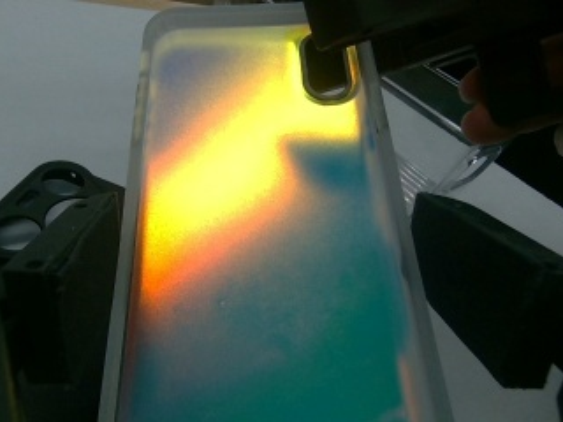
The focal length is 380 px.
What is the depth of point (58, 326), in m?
0.066
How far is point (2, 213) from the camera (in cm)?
15.2
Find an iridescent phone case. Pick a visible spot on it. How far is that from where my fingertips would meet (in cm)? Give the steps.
Where the fingertips would meet: at (259, 218), depth ≈ 11.2 cm
Iridescent phone case: at (270, 329), depth ≈ 8.3 cm
Ahead = object depth - fingertip depth = 8.3 - 11.2 = -2.9 cm
Right of the fingertips ≈ 0.0 cm
Down from the fingertips ≈ 2.4 cm
Distance = √(ahead² + right² + down²) = √((-2.9)² + 0.0² + 2.4²) = 3.8 cm
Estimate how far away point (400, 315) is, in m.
0.082
